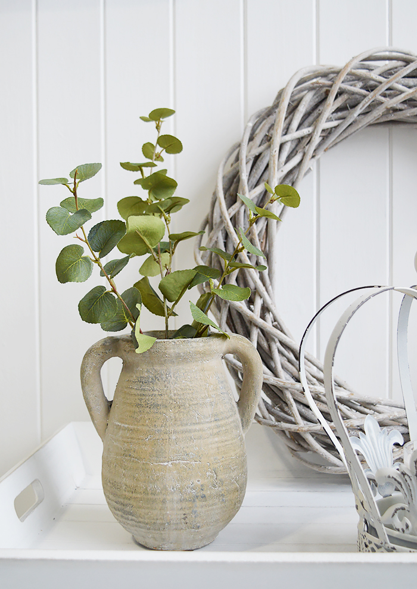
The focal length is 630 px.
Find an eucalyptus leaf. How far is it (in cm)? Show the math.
Pixel: (142, 234)
Edge pixels: (120, 251), (161, 220)
Apparent span = sqrt((161 - 120)**2 + (251 - 220)**2) = 51 px
Actual span ~ 6.0 cm
Depth = focal length * actual span / apparent span = 630 * 6.0 / 51 = 74.1 cm
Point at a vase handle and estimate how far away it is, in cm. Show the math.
Pixel: (248, 376)
Edge pixels: (242, 336), (246, 431)
Apparent span = sqrt((246 - 242)**2 + (431 - 336)**2) = 95 px
Actual span ~ 12.6 cm
Depth = focal length * actual span / apparent span = 630 * 12.6 / 95 = 83.6 cm
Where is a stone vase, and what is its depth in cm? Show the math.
Pixel: (174, 436)
Edge pixels: (172, 340), (176, 549)
Apparent span = sqrt((176 - 172)**2 + (549 - 340)**2) = 209 px
Actual span ~ 25.0 cm
Depth = focal length * actual span / apparent span = 630 * 25.0 / 209 = 75.4 cm
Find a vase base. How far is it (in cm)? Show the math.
Pixel: (174, 544)
Edge pixels: (137, 544), (216, 537)
Apparent span = sqrt((216 - 137)**2 + (544 - 537)**2) = 79 px
Actual span ~ 9.5 cm
Depth = focal length * actual span / apparent span = 630 * 9.5 / 79 = 75.8 cm
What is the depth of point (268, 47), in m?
1.125
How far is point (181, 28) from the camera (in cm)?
112.8
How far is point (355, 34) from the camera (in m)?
1.115
